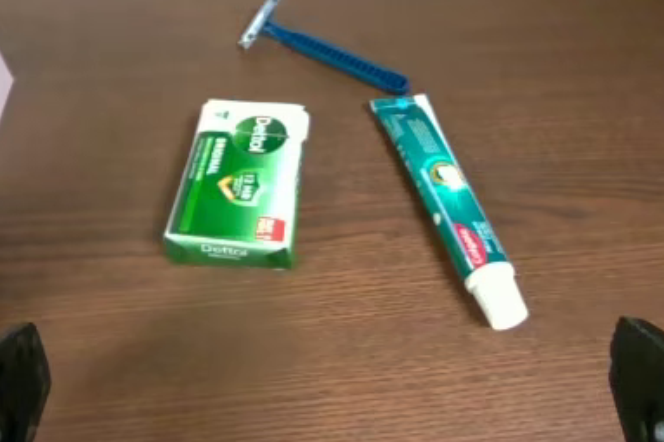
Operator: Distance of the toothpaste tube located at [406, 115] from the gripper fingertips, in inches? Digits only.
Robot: 9.4
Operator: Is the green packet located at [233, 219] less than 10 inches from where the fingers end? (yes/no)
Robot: yes
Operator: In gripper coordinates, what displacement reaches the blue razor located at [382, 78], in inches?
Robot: right: 1.6 / down: 1.3 / forward: 10.2
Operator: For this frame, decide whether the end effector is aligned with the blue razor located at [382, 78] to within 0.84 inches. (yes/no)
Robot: no
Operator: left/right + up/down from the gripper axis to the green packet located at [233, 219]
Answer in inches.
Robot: left: 1.5 / down: 2.5
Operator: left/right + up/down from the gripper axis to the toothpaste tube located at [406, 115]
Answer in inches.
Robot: right: 2.0 / down: 1.7
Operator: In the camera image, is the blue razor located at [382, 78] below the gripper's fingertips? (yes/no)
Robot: no
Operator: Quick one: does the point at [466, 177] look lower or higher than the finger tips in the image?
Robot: higher
